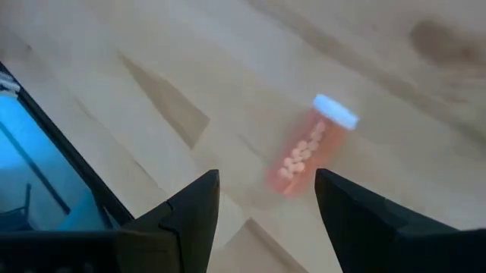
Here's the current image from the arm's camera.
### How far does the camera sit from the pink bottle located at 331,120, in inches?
6.0 inches.

